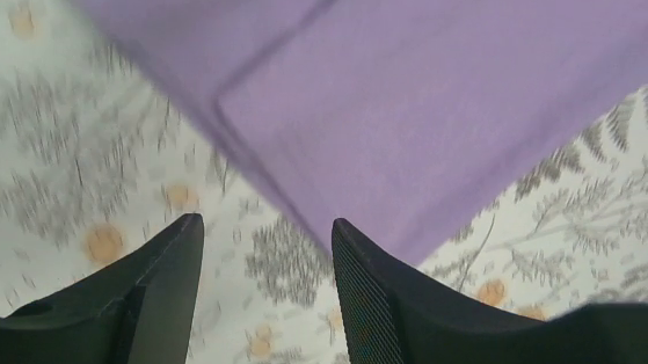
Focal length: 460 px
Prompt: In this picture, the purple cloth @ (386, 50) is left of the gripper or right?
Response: right

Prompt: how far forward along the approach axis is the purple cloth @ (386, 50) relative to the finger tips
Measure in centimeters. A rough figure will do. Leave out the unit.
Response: 9

